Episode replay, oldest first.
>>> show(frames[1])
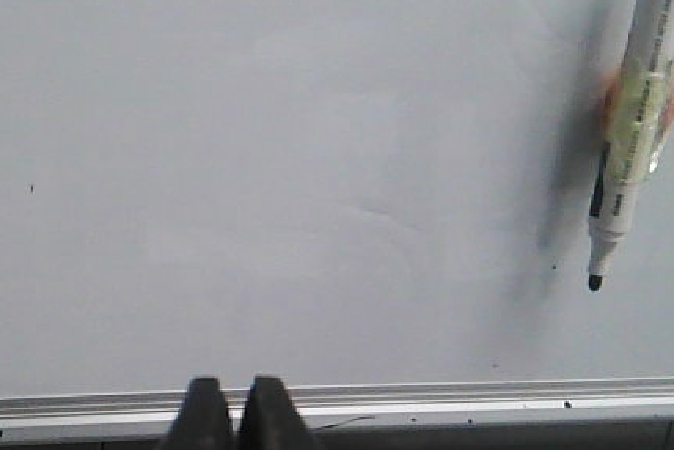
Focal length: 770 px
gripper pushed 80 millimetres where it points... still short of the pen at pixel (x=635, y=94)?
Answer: Yep.
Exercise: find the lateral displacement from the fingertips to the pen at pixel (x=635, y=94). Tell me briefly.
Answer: Something like 137 millimetres right.
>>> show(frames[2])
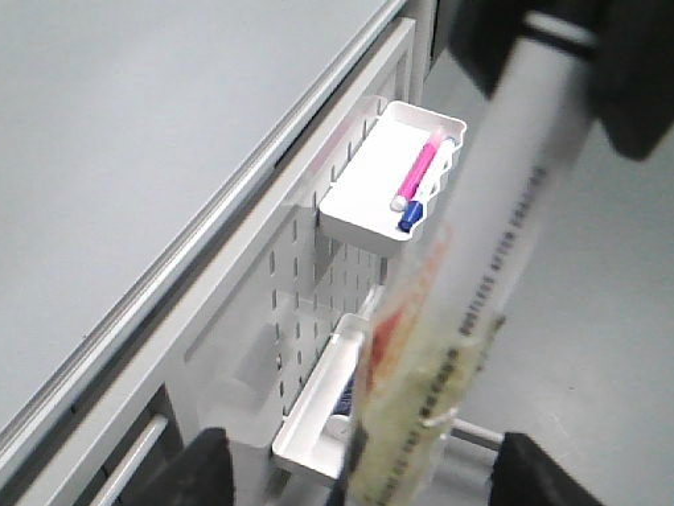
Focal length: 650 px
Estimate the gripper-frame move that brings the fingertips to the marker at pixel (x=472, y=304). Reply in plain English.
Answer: 18 millimetres right, 32 millimetres up and 2 millimetres forward, relative to the hand.
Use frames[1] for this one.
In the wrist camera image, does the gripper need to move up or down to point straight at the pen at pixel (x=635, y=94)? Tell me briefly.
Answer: Up, in the camera frame.
